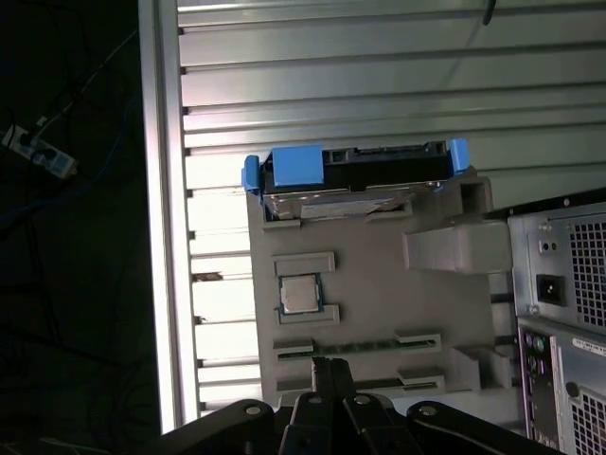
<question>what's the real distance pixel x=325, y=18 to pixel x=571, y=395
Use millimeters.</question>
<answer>387 mm</answer>
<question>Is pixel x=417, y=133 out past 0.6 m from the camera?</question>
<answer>no</answer>
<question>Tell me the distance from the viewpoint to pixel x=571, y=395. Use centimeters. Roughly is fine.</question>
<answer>28 cm</answer>
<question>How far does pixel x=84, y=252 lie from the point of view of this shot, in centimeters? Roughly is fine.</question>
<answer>116 cm</answer>
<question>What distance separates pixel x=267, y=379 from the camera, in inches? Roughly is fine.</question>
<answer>13 in</answer>
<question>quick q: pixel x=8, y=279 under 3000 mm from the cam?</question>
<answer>yes</answer>
